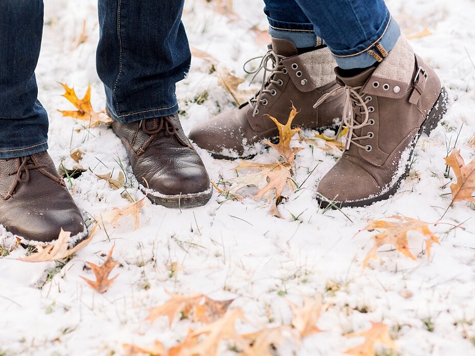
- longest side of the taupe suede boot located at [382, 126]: 25.4 cm
